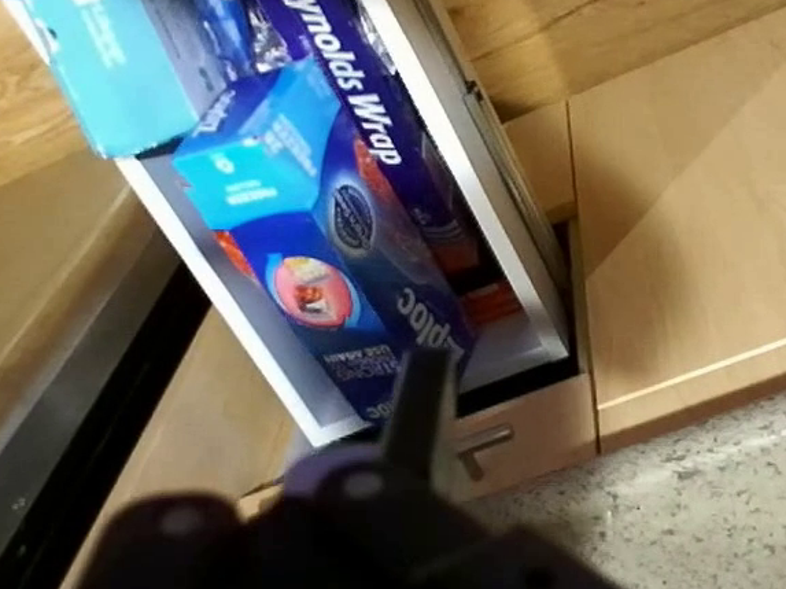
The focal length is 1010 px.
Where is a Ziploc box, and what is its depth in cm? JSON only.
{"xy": [279, 169], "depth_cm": 69.0}
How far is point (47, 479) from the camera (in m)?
0.691
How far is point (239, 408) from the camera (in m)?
0.861
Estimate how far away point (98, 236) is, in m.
0.937
